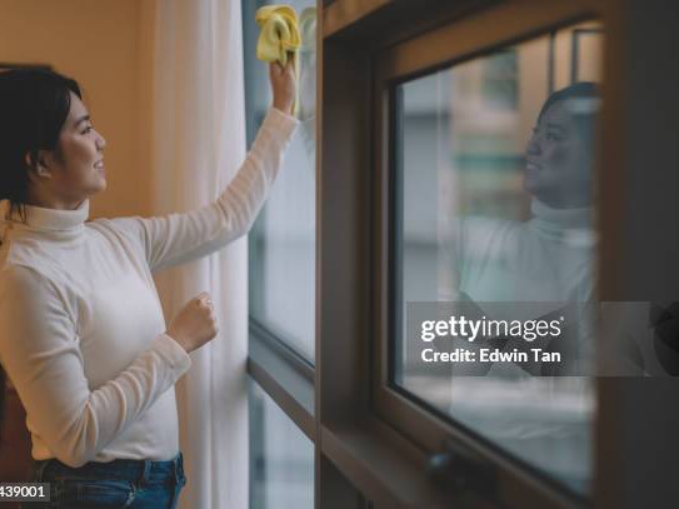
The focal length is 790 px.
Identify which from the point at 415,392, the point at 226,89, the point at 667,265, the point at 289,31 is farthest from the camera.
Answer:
the point at 226,89

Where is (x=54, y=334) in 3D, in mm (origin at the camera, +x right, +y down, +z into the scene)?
(-477, 134, 1319)

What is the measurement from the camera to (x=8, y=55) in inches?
124

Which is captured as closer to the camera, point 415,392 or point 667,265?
point 667,265

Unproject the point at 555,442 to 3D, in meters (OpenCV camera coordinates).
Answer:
(0.26, 0.23, 0.95)

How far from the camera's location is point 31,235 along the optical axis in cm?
144

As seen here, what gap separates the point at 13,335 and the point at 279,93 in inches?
29.9

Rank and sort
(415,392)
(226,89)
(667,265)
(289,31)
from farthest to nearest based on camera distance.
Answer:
(226,89)
(289,31)
(415,392)
(667,265)

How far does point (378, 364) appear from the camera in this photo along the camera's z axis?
149cm

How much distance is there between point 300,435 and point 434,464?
84cm

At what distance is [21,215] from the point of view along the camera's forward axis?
1445 mm

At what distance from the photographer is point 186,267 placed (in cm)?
212

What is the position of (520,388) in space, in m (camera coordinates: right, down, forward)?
(0.24, 0.18, 1.05)

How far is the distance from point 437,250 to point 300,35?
739mm

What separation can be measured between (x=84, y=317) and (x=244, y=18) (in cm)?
134

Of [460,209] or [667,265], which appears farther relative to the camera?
[460,209]

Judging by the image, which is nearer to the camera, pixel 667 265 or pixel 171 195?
pixel 667 265

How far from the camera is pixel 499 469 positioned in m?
1.06

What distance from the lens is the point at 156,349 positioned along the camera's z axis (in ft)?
4.71

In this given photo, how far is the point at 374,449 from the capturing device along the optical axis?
1.34m

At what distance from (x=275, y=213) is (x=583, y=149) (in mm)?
1425

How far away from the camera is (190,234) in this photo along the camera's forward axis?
5.81 ft

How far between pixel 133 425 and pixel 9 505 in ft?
4.37
